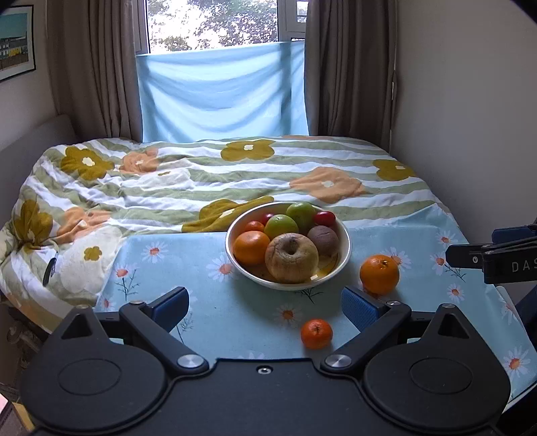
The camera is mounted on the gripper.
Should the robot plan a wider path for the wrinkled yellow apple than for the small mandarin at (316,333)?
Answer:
Yes.
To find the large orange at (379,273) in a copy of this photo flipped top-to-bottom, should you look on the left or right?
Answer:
Right.
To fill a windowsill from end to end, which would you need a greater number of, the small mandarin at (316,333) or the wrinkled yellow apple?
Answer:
The small mandarin.
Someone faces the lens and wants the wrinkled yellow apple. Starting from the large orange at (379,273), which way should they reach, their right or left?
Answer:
Right.
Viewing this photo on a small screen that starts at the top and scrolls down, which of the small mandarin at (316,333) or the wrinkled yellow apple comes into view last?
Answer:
The small mandarin.
